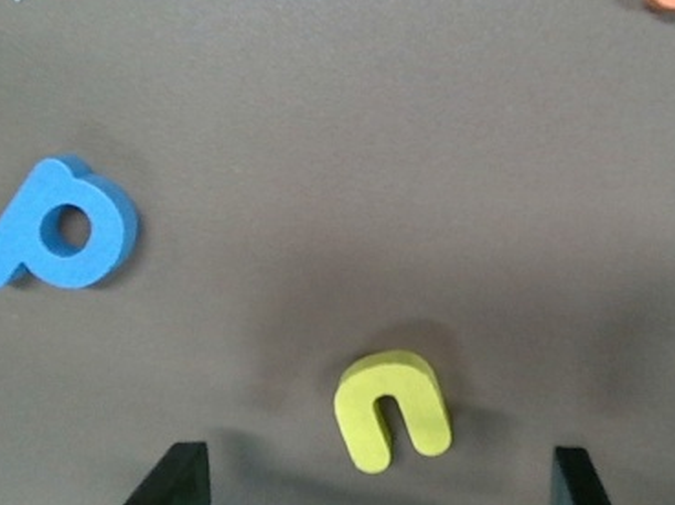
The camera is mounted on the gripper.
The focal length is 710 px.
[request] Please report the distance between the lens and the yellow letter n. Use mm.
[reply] 154 millimetres
